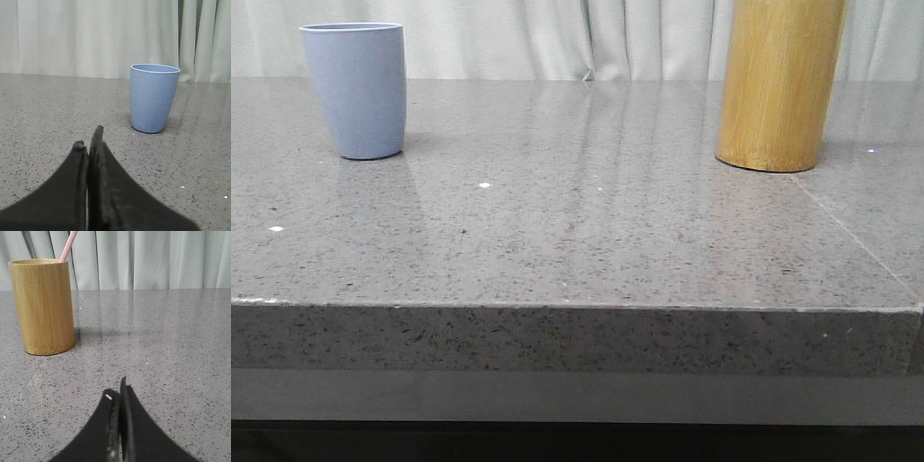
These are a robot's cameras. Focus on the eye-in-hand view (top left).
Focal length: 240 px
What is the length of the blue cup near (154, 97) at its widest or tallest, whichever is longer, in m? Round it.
0.12 m
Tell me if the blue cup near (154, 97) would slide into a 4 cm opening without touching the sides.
nope
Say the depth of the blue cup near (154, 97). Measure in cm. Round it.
37 cm
